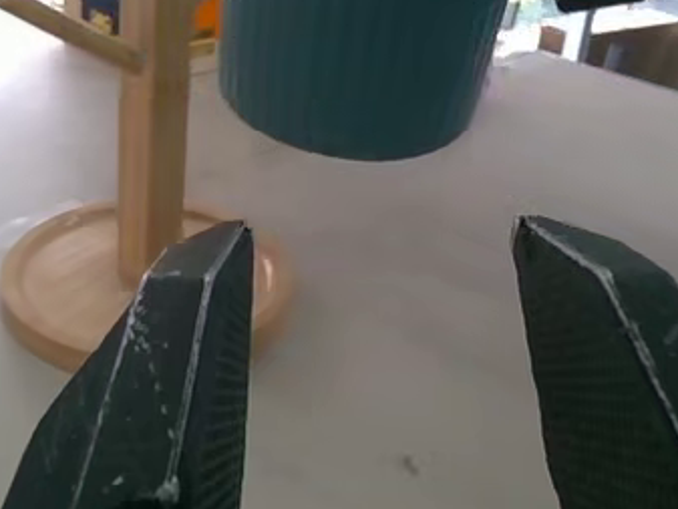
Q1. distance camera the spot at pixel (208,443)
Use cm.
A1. Close to 7 cm.

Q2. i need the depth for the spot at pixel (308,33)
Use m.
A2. About 0.19 m from the camera.

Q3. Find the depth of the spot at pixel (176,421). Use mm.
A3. 63 mm from the camera.

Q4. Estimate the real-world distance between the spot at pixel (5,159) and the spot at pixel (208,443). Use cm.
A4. It's about 41 cm.

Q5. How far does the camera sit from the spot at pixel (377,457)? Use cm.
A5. Maybe 28 cm.

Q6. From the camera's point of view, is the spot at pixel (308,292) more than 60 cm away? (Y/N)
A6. N.

